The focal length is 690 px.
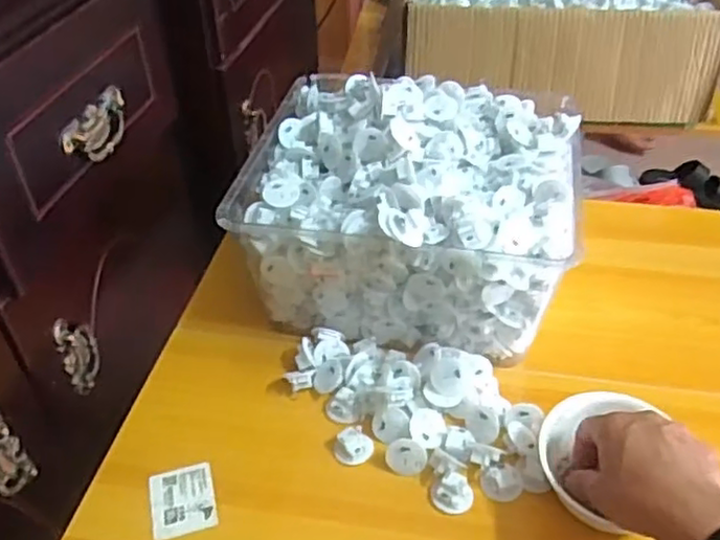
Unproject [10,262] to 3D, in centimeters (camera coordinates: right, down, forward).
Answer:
(-26.1, -0.6, 51.5)

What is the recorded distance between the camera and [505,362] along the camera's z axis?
642 mm

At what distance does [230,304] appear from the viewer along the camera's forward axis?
0.703 metres

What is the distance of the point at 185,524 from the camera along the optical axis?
0.536 metres

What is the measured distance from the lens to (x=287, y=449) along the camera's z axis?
58.5 centimetres

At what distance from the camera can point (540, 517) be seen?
547 millimetres

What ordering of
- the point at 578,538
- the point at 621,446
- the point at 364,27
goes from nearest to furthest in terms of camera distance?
1. the point at 621,446
2. the point at 578,538
3. the point at 364,27

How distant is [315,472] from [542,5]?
0.658m

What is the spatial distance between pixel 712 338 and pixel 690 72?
0.381m

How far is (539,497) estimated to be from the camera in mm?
548

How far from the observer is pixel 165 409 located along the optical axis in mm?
615

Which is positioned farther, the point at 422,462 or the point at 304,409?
the point at 304,409

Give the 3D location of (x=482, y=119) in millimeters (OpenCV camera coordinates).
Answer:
(125, -153, 701)

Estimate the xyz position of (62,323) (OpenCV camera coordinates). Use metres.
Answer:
(-0.258, 0.047, 0.597)

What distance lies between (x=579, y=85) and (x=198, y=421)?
0.630m

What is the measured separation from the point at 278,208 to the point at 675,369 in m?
0.408

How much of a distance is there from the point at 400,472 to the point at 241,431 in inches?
5.72

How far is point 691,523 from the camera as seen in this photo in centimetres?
40.5

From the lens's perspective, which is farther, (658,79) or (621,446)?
(658,79)

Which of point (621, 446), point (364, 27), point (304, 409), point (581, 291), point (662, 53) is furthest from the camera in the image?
point (364, 27)

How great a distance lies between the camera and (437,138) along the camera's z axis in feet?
2.138

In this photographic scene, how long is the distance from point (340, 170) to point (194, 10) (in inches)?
8.59

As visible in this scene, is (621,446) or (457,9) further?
(457,9)
